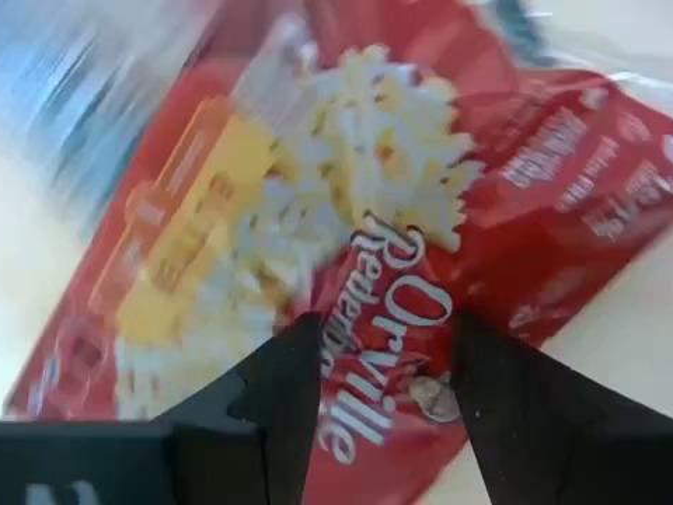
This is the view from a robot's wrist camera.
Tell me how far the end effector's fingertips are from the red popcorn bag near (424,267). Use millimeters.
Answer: around 24 millimeters
